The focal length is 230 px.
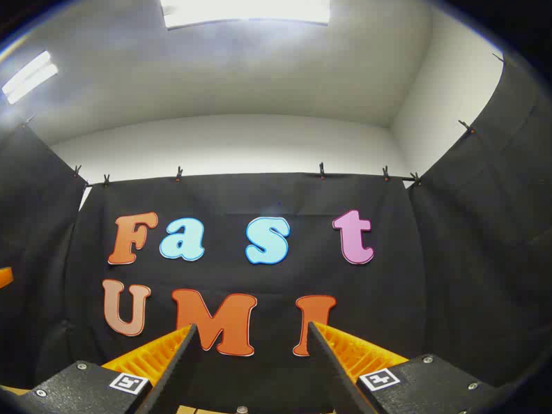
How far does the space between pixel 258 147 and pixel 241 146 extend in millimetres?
129

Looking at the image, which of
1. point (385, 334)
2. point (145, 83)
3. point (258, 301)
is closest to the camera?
point (385, 334)

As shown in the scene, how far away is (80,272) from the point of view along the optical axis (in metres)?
0.683

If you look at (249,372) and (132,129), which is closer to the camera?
(249,372)

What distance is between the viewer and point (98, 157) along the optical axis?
151.0cm

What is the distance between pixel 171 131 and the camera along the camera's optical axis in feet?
5.365

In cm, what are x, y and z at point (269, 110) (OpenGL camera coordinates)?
(-3.5, 95.3, -176.6)

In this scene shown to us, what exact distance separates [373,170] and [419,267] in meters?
1.086

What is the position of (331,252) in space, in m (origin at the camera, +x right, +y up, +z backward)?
(0.174, -0.156, -0.660)

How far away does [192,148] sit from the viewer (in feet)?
5.084

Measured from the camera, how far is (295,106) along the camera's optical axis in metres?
1.723

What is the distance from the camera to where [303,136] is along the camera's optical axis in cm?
163.0

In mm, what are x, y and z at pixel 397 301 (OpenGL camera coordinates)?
(387, -313, -555)

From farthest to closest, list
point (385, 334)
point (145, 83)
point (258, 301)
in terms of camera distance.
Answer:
point (145, 83) → point (258, 301) → point (385, 334)

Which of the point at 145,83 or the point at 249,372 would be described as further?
the point at 145,83

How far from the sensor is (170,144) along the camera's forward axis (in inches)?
61.55

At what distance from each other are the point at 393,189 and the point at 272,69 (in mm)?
1340

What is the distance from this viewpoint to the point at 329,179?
748mm

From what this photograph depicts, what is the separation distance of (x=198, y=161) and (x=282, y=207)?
1017 millimetres

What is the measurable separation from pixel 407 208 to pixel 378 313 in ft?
1.349

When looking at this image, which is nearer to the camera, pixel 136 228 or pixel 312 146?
pixel 136 228

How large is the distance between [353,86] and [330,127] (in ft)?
1.562

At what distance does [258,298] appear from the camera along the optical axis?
67.0 centimetres
